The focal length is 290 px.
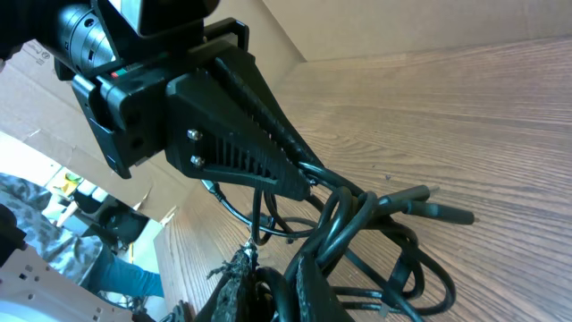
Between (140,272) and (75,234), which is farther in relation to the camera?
(140,272)

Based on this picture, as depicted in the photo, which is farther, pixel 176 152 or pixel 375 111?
pixel 375 111

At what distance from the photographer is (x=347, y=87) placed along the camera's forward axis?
740 mm

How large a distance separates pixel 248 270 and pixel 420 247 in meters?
0.366

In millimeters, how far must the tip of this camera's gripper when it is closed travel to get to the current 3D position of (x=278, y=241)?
486

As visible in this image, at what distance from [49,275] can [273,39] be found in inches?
35.70

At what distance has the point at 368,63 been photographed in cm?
74.1

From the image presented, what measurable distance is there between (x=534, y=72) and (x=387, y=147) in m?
0.233

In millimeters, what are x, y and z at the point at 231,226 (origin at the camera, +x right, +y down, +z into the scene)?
(-128, 163, 704)

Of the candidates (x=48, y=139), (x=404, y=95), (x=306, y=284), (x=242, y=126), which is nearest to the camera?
(x=306, y=284)

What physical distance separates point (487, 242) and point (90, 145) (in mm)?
941

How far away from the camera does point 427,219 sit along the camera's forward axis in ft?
1.290

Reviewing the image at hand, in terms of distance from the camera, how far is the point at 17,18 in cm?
17.1

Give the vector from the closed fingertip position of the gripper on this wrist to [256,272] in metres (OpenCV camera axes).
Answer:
(-0.007, -0.005, -0.018)

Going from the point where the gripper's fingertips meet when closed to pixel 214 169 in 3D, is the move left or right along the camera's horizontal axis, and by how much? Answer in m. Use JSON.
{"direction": "left", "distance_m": 0.038}

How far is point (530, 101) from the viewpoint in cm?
39.8

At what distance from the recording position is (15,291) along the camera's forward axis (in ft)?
1.000

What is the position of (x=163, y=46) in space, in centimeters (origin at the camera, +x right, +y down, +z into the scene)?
(-5.9, -5.5, 14.1)

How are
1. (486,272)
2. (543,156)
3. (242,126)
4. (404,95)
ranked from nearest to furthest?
(242,126) → (486,272) → (543,156) → (404,95)

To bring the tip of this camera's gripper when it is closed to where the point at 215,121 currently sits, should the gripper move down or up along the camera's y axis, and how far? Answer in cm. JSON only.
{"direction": "up", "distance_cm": 5.2}

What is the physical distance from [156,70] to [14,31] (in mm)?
118

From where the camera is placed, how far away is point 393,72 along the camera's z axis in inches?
25.46

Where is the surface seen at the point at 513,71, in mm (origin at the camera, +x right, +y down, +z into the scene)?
(358, -138, 446)

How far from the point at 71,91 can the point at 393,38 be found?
83.6 cm

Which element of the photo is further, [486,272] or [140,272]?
[140,272]

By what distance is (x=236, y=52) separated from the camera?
0.149 m

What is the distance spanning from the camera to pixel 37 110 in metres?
0.749
